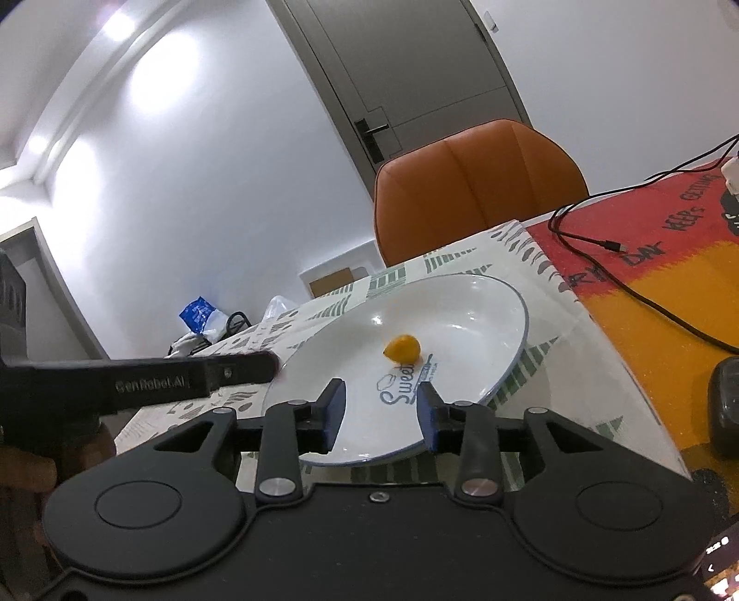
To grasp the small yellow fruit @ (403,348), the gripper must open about three centimetres.
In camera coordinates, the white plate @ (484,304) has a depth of twenty-six centimetres.
